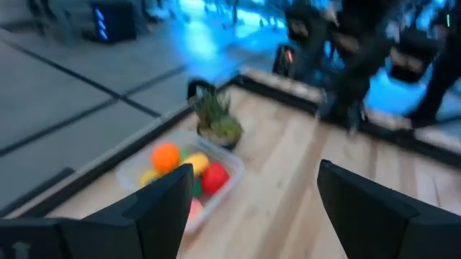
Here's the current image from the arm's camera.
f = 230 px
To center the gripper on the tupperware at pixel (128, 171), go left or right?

left

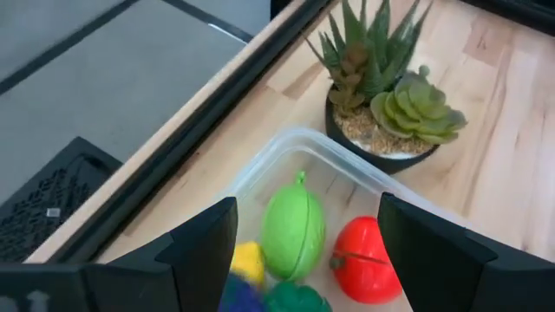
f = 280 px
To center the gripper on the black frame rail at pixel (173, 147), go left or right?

left

